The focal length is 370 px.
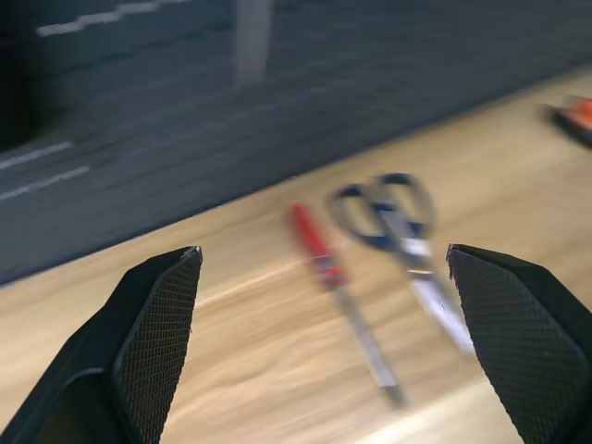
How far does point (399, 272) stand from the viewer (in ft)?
0.946

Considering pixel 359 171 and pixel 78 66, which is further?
pixel 359 171

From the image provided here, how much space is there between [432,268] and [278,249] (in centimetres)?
12.6

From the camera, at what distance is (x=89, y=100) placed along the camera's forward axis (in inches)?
9.78

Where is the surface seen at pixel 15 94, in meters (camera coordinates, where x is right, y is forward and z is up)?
(-0.177, 0.228, 0.081)

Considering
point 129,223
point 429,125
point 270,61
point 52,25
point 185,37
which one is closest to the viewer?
point 52,25

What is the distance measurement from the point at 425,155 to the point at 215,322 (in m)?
0.255

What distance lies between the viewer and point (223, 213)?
35.0 cm

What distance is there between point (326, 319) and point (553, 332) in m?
0.216

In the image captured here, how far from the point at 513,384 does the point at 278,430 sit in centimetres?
19.2

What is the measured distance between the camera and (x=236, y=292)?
295 millimetres

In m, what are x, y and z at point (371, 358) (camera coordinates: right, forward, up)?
(0.052, 0.250, -0.093)

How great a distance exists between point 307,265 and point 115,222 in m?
0.181

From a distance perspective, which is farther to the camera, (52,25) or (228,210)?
(228,210)

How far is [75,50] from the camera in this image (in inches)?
8.84

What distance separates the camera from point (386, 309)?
0.889ft

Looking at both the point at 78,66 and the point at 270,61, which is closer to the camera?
the point at 78,66

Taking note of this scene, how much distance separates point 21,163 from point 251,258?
0.184 metres

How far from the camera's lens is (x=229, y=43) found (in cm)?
25.9

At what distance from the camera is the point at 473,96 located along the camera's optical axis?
16.19 inches

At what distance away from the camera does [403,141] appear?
38.3cm

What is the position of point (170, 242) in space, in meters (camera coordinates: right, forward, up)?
(-0.115, 0.336, -0.018)

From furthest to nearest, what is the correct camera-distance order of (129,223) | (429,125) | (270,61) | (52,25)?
1. (429,125)
2. (129,223)
3. (270,61)
4. (52,25)
